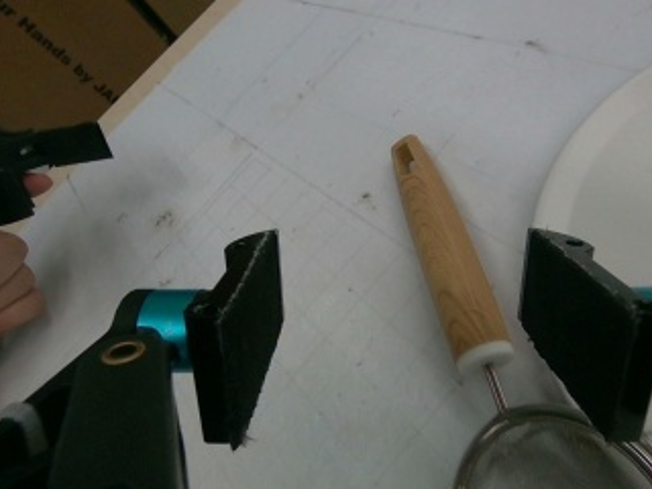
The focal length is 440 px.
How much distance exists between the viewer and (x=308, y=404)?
0.624ft

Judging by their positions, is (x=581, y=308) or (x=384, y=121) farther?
(x=384, y=121)

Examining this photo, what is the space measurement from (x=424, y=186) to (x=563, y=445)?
0.367 ft

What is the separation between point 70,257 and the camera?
354 mm

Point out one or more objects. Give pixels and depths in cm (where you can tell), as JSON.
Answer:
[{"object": "wooden handle", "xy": [449, 253], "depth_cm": 16.9}, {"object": "mesh bowl", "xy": [547, 453]}]

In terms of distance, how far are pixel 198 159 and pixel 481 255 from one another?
0.229m

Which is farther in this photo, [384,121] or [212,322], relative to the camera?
[384,121]

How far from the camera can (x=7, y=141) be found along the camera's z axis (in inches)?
10.73

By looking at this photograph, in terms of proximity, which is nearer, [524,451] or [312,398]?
[524,451]

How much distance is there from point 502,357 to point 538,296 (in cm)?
5.6

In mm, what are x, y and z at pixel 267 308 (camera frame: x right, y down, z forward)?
(-12, 14, 94)

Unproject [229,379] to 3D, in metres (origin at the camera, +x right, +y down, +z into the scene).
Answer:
(-0.016, 0.022, 0.074)

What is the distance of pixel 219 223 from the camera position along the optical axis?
11.18 inches

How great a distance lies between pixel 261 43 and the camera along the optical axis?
378mm

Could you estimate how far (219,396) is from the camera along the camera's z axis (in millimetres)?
73

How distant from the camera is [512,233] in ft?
0.594

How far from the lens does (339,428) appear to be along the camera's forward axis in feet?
0.583

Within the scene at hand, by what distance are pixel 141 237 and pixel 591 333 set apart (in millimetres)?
301
